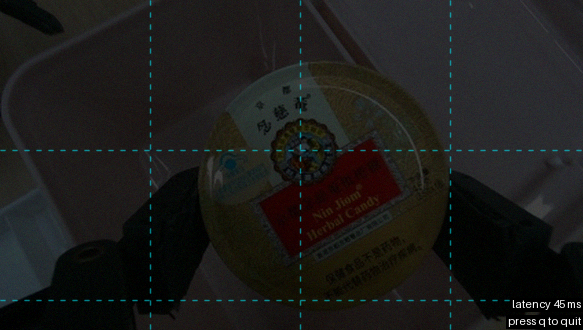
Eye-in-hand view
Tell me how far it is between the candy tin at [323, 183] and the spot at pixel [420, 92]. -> about 24.7 cm
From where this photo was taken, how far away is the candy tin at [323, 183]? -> about 7.7 cm
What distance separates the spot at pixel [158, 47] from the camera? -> about 17.9 cm
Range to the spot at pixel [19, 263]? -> about 24.7 cm
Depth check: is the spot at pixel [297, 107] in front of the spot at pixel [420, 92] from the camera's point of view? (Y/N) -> Y
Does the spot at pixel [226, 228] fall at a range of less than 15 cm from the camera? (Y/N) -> Y
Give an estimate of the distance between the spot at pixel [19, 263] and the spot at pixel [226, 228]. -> about 27.7 cm
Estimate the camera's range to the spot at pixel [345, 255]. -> about 7.7 cm
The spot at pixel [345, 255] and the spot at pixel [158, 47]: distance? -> about 16.7 cm
